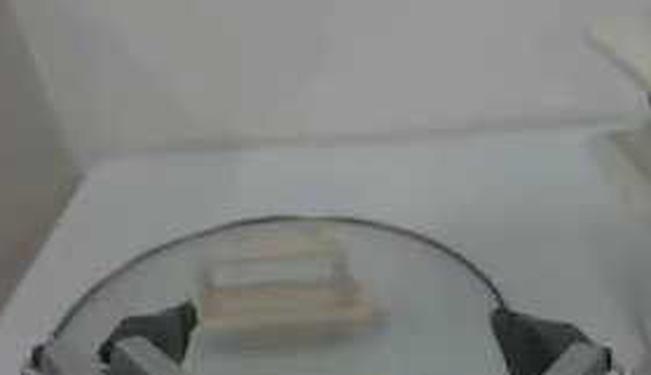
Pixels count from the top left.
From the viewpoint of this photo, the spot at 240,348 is 466 millimetres away.
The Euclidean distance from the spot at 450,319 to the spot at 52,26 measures 438 millimetres.
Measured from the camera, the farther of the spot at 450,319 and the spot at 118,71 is the spot at 118,71.
